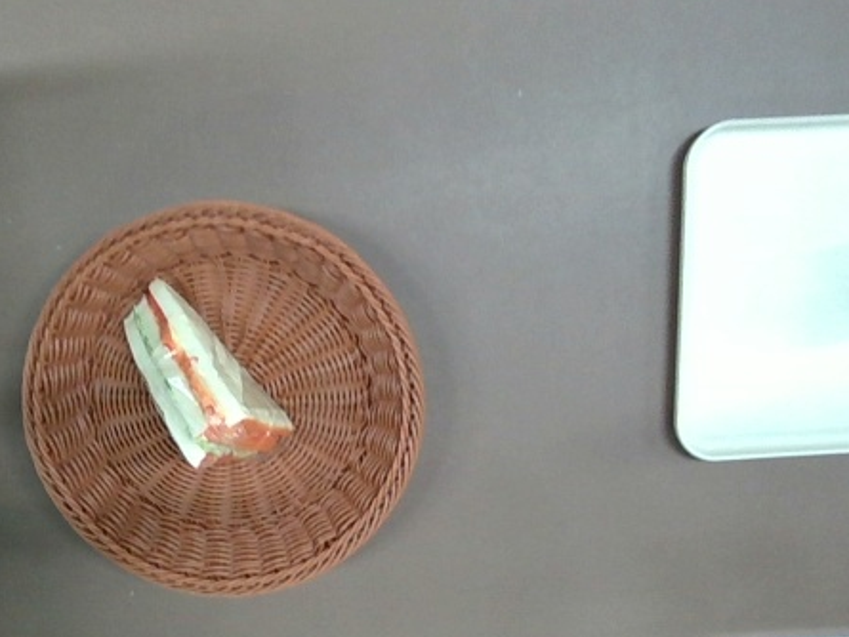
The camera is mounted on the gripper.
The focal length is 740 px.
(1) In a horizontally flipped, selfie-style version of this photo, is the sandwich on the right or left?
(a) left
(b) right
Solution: (b)
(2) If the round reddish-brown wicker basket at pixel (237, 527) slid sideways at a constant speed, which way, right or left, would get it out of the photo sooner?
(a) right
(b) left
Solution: (b)
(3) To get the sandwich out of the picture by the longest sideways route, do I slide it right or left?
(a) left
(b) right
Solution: (b)
